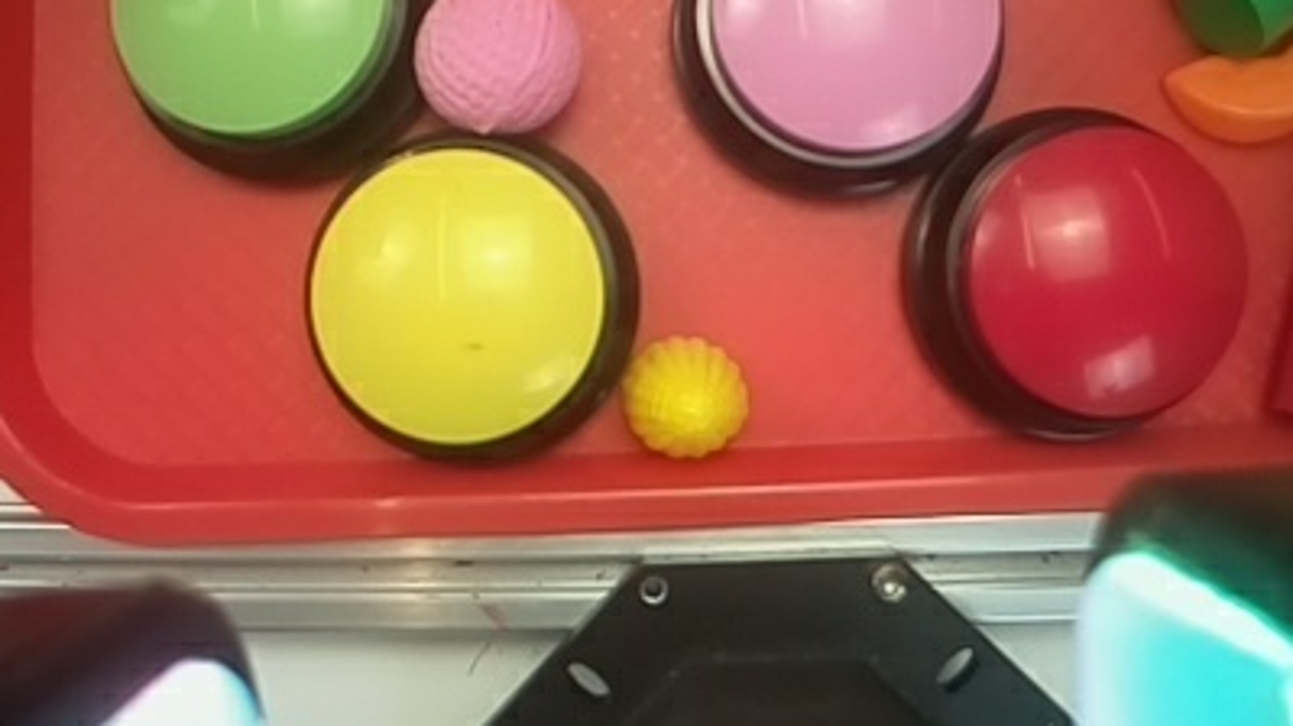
> red tray visible? Write 1 for yes and 0 for no.
1
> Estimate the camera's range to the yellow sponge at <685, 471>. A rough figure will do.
can't see any yellow sponge
> Locate a small pink dimpled ball and estimate the distance from the camera (mm).
<497, 53>, 257mm
> At which pixel can you see a yellow button, and how far away, in mm?
<461, 290>, 252mm
